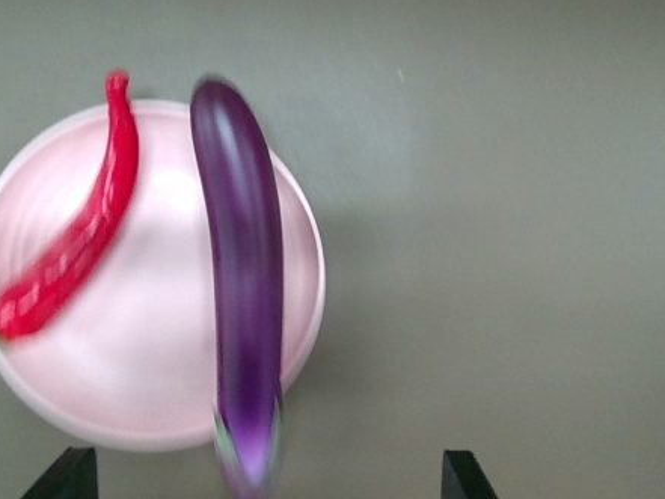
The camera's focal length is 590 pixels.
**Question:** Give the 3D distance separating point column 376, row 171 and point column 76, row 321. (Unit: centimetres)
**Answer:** 20.4 centimetres.

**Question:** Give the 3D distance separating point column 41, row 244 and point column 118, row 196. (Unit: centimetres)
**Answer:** 5.4 centimetres.

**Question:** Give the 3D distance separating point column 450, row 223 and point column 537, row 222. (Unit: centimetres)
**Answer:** 6.0 centimetres.

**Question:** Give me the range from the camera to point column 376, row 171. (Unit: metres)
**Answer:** 0.369 metres.

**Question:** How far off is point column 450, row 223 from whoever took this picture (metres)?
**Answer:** 0.380 metres.

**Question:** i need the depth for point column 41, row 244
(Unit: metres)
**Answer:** 0.330 metres.

